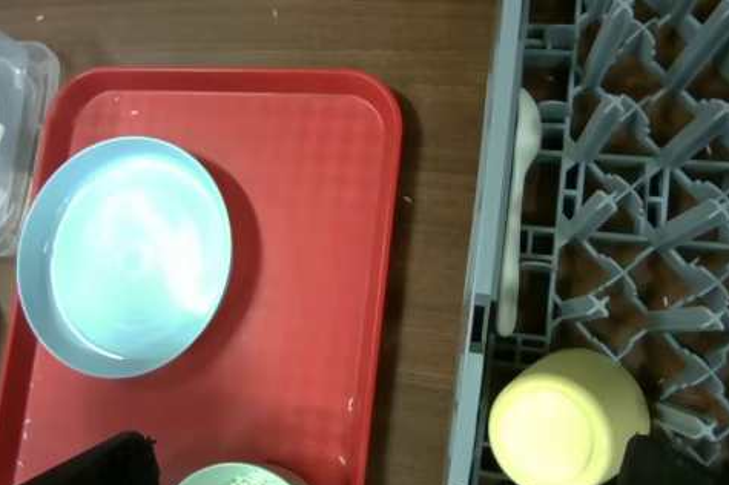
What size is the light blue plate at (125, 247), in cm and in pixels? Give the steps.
Actual size ≈ 18.1 cm
Edges: (124, 138), (124, 376)
Size in pixels = 376 − 138 = 238 px
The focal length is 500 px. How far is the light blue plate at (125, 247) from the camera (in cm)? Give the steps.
Depth = focal length × actual size / size in pixels = 500 × 18.1 / 238 = 38.0 cm
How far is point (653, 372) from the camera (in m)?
0.315
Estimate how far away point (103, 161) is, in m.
0.391
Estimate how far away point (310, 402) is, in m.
0.354
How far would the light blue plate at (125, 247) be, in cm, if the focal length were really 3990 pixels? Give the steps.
Depth = focal length × actual size / size in pixels = 3990 × 18.1 / 238 = 303.4 cm
